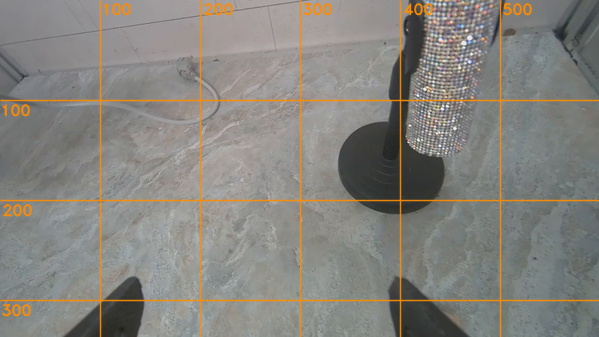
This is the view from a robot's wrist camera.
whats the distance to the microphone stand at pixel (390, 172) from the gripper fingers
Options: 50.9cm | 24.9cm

24.9cm

